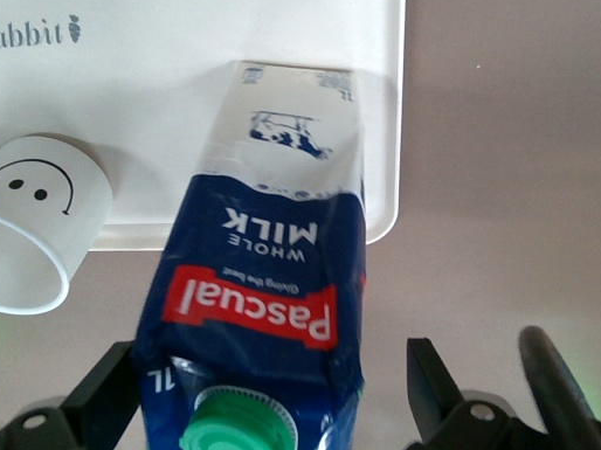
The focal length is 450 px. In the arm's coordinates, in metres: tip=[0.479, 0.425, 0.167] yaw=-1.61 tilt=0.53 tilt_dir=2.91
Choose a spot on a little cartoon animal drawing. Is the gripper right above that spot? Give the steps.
Little cartoon animal drawing: at (278, 127)
Going straight down, the gripper lands at: (311, 121)
Gap right in the image ≈ -0.010 m
Gap up in the image ≈ 0.040 m
Image right, in the arm's axes = (cos(yaw), sin(yaw)) = (cos(-1.61), sin(-1.61)) = (-0.039, -0.999)
Image up, in the arm's axes = (-sin(yaw), cos(yaw)) = (0.999, -0.039)
Move = gap right × image right + gap up × image up = -0.010 × (-0.039, -0.999) + 0.040 × (0.999, -0.039) = (0.040, 0.008) m
New position = tip + move = (0.479, 0.425) + (0.040, 0.008) = (0.519, 0.433) m
Length of the move = √(0.040² + 0.008²) = 0.041 m
Lined up (within 0.02 m)? 0.041 ≥ 0.02, so no
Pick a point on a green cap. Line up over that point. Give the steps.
Green cap: at (234, 426)
Going straight down, the gripper lands at: (311, 121)
Gap right in the image ≈ -0.002 m
Gap up in the image ≈ 0.027 m (measured parallel to the ground, though from here the point appears below the landing spot)
Image right, in the arm's axes = (cos(yaw), sin(yaw)) = (cos(-1.61), sin(-1.61)) = (-0.039, -0.999)
Image up, in the arm's axes = (-sin(yaw), cos(yaw)) = (0.999, -0.039)
Move = gap right × image right + gap up × image up = -0.002 × (-0.039, -0.999) + 0.027 × (0.999, -0.039) = (0.027, 0.001) m
New position = tip + move = (0.479, 0.425) + (0.027, 0.001) = (0.506, 0.426) m
Length of the move = √(0.027² + 0.001²) = 0.027 m
Lined up already (within 0.02 m)? 0.027 ≥ 0.02, so no
